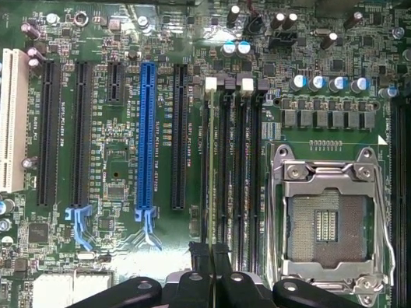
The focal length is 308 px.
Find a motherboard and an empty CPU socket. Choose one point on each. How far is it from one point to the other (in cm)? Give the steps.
Motherboard: pixel (122, 158), depth ≈ 19.7 cm
Empty CPU socket: pixel (328, 217), depth ≈ 19.7 cm
Difference across the image ≈ 13.8 cm
Depth difference = 19.7 − 19.7 = 0.0 cm
Total distance = √(difference across the image² + depth difference²) = √(13.8² + 0.0²) = 13.8 cm
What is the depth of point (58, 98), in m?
0.20
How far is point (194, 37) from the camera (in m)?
0.20
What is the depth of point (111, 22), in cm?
20.1
